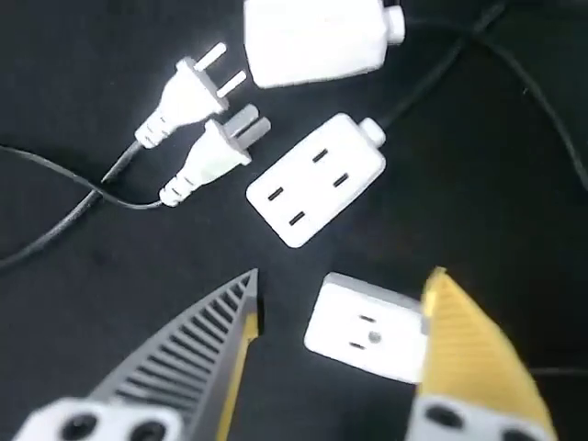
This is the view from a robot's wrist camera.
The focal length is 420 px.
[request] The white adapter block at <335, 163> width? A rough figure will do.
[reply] about 3 cm
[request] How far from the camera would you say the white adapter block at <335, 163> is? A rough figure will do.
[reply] about 15 cm
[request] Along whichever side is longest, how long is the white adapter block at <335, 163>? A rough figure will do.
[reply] about 6 cm
